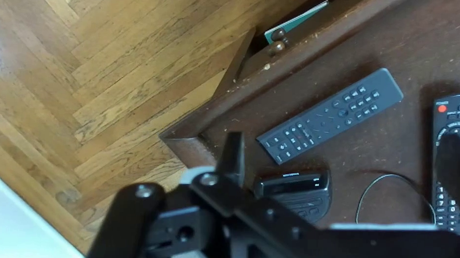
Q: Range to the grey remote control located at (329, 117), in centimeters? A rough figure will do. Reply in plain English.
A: Relative to the camera, the grey remote control located at (329, 117) sits at a depth of 41 centimeters.
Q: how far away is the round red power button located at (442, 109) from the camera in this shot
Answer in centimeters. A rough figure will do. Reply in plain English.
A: The round red power button located at (442, 109) sits 40 centimeters from the camera.
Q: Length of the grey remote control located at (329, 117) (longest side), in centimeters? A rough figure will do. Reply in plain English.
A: Along its longest axis, the grey remote control located at (329, 117) measures 17 centimeters.
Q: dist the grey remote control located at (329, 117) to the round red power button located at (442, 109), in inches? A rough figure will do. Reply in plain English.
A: The real-world distance between the grey remote control located at (329, 117) and the round red power button located at (442, 109) is approximately 5 inches.
